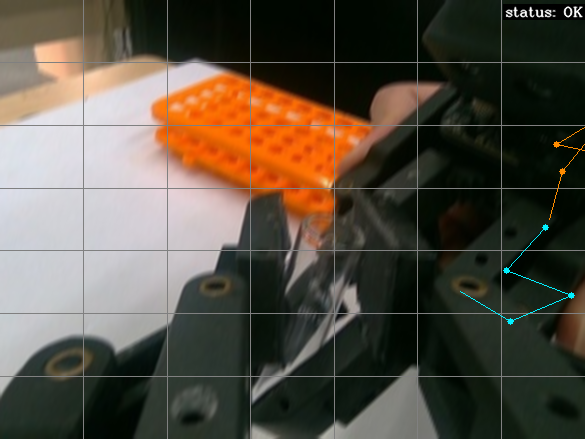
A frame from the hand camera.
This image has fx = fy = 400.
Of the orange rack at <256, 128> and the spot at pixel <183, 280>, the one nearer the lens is the spot at pixel <183, 280>.
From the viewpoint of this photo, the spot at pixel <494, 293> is 70 millimetres away.
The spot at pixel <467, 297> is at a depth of 68 millimetres.
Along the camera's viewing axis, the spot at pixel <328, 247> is 85 millimetres out.
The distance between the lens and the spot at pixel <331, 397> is 101 millimetres.
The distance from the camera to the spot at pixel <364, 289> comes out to 89 millimetres.
